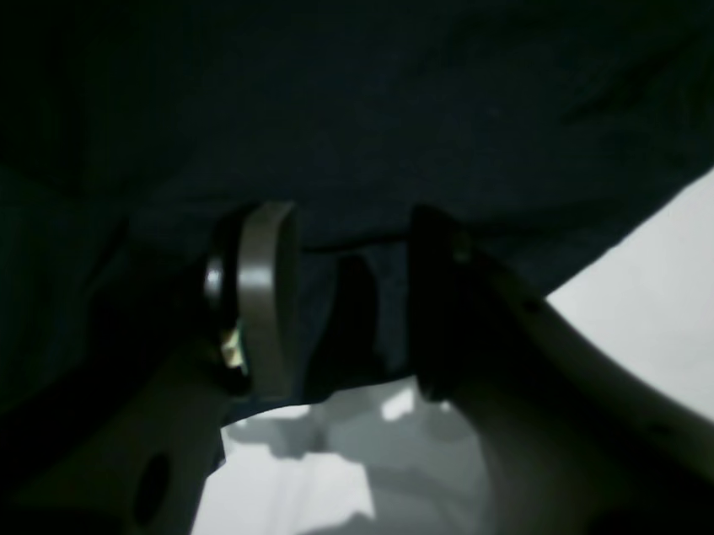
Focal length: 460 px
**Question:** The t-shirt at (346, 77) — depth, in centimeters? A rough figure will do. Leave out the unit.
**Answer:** 20

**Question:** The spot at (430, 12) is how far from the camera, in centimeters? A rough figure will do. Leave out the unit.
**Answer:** 20

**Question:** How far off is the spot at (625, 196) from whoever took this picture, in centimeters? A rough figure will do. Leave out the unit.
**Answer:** 20

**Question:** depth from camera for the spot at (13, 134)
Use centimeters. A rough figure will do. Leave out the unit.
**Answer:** 21

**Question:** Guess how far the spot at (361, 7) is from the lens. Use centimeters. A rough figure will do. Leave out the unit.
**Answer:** 20

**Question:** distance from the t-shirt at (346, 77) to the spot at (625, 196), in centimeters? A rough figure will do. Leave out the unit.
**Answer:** 13

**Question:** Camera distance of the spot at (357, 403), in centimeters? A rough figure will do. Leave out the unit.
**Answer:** 22

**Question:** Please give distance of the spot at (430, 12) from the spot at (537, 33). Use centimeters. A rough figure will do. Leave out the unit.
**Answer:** 5

